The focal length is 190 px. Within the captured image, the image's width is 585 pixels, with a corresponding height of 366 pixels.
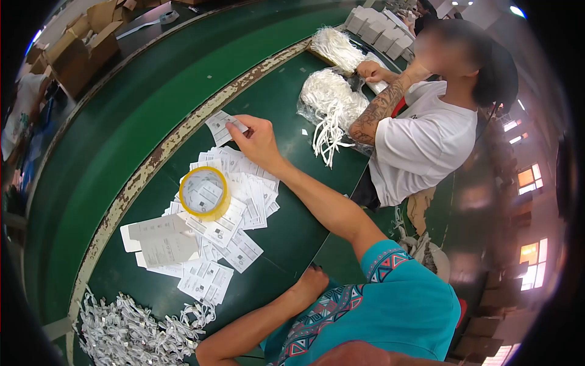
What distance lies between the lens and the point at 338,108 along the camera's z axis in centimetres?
47.1

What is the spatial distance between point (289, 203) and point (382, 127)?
29.5cm

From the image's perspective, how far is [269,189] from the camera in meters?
0.399

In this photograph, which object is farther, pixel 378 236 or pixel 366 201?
pixel 366 201

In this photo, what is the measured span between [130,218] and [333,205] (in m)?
0.446

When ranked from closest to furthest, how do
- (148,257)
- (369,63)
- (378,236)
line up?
(148,257) → (378,236) → (369,63)

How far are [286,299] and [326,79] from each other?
0.594 metres

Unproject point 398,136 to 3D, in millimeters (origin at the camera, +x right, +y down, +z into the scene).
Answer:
(280, -102, 397)

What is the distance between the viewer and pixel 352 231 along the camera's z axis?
383mm

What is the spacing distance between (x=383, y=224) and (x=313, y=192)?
3.827 ft

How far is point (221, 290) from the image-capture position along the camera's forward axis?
322 mm

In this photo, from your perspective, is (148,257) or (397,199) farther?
(397,199)

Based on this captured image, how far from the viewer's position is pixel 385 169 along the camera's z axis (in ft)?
1.988

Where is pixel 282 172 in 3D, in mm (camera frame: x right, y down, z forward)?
(-7, -10, 374)

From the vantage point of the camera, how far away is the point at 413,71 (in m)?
0.364

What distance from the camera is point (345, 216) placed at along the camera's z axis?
37.6 cm

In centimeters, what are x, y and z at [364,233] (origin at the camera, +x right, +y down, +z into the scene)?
(17.3, 12.3, 37.2)

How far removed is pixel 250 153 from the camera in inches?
14.13

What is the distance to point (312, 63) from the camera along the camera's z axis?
567 mm

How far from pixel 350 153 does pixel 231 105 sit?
0.344 meters

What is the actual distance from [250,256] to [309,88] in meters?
0.456

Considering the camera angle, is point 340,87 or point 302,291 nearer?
point 302,291

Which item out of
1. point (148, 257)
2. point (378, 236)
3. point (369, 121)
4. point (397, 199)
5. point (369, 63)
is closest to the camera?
point (148, 257)
